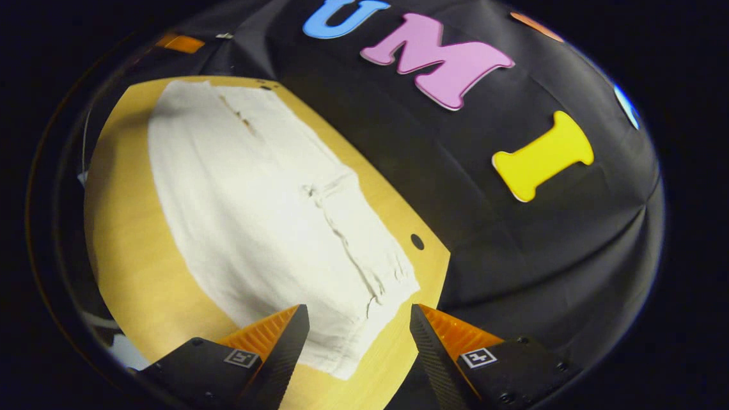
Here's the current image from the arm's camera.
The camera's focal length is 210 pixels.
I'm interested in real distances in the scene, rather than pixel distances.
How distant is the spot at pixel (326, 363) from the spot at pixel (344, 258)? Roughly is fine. distance from the spot at pixel (344, 258) to the spot at pixel (326, 363) is roughly 18 centimeters
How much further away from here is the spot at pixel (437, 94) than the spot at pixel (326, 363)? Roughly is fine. From the viewpoint, the spot at pixel (437, 94) is farther than the spot at pixel (326, 363) by approximately 27 centimeters.
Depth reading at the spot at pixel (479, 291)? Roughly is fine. The camera is separated from the spot at pixel (479, 291) by 54 centimeters.
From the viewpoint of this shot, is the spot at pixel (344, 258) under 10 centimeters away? No
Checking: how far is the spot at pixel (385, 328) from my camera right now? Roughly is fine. From the look of it, the spot at pixel (385, 328) is 26 centimeters from the camera.
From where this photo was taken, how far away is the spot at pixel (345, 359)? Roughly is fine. The spot at pixel (345, 359) has a depth from the camera of 19 centimeters.
